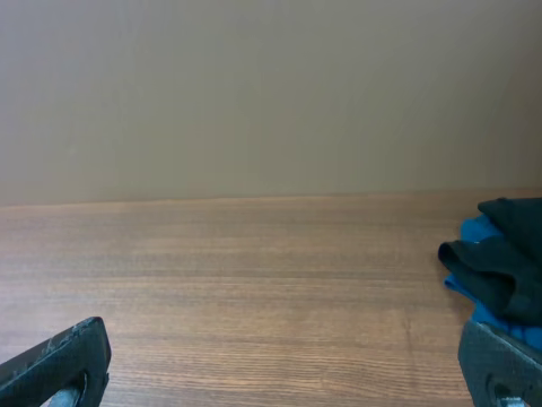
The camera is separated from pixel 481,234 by 44.0 cm.
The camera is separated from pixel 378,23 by 49.4 cm.
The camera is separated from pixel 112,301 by 42.8 cm.
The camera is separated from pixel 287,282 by 42.3 cm.
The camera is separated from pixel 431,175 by 58.5 cm.
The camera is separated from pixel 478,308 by 32.1 cm.
